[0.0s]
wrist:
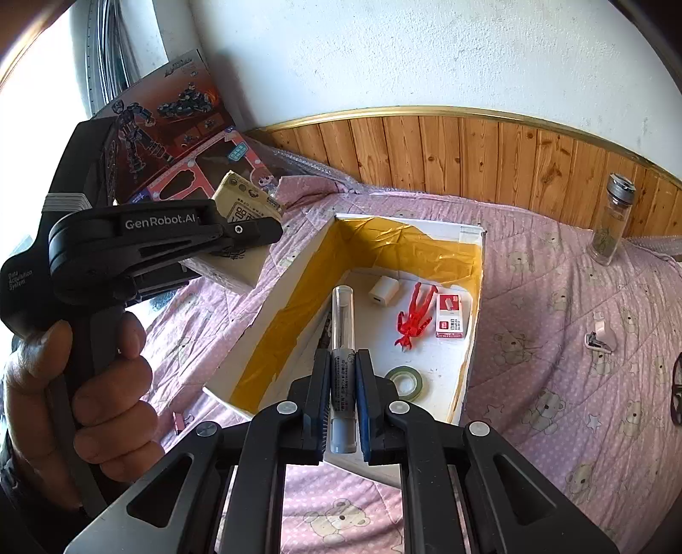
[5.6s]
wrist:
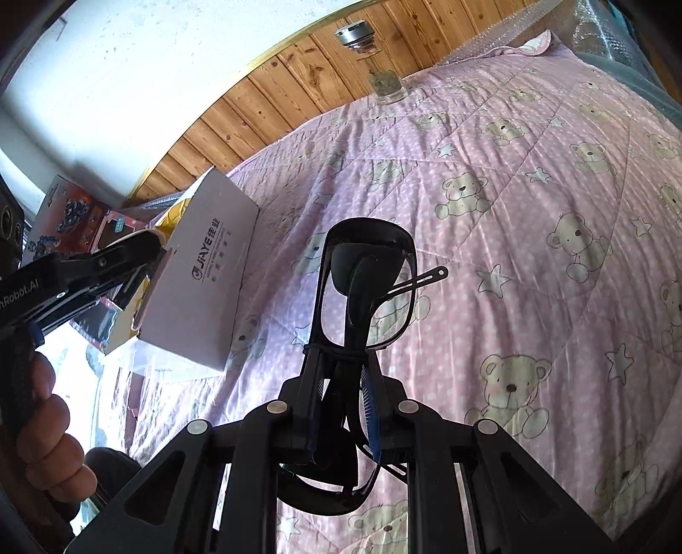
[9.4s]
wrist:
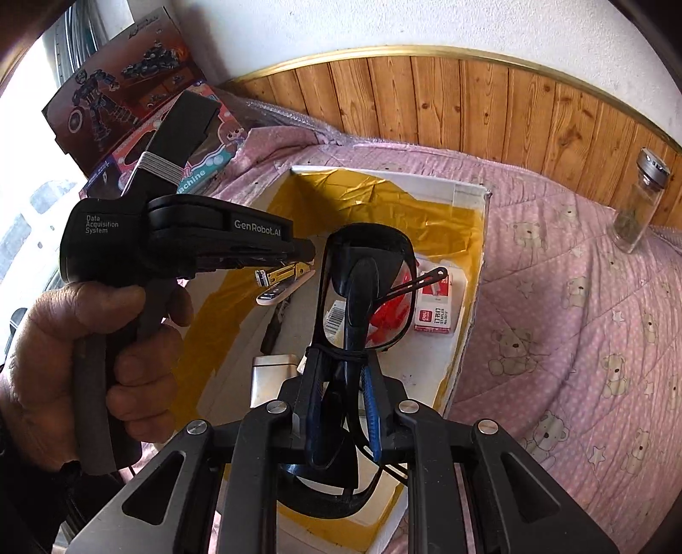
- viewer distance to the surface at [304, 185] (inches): 11.6
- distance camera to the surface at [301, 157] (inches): 21.5
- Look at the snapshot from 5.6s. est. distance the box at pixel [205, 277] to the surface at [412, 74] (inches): 24.0
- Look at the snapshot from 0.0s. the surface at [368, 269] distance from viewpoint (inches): 17.5
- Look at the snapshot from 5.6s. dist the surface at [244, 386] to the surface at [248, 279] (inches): 6.0
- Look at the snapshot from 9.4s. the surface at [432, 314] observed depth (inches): 10.1
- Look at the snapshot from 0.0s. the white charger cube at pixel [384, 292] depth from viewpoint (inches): 15.5
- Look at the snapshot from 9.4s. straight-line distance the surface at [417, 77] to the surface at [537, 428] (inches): 22.4
